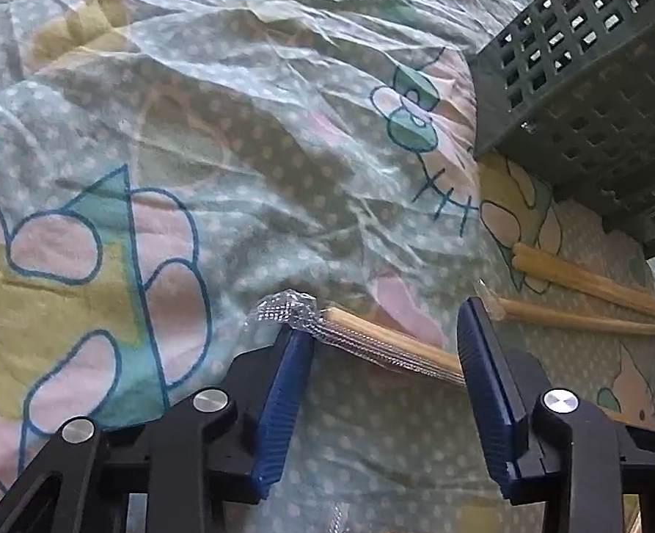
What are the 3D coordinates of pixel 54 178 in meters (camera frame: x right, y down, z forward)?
(-0.070, -0.020, 0.099)

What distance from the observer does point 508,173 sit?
189 millimetres

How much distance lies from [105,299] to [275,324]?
0.143 feet

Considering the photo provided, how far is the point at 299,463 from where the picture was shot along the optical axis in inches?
4.27

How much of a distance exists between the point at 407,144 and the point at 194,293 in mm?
92

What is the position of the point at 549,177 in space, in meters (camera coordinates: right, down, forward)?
(0.109, -0.042, 0.200)

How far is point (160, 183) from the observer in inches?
4.45

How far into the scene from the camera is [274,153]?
13.2 cm

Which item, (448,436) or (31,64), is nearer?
(31,64)

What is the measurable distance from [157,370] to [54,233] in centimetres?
4.1

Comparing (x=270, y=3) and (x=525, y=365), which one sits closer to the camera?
(x=525, y=365)

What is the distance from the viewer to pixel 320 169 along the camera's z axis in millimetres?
138

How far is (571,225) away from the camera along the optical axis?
205mm

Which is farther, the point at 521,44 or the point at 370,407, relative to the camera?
the point at 521,44

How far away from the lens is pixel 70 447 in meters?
0.07

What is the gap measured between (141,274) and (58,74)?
0.06 metres

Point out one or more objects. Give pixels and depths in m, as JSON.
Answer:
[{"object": "cartoon-print tablecloth", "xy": [85, 35], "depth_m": 0.112}, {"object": "dark green slotted basket", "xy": [613, 109], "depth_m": 0.149}]

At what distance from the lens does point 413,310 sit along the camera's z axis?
13.9cm
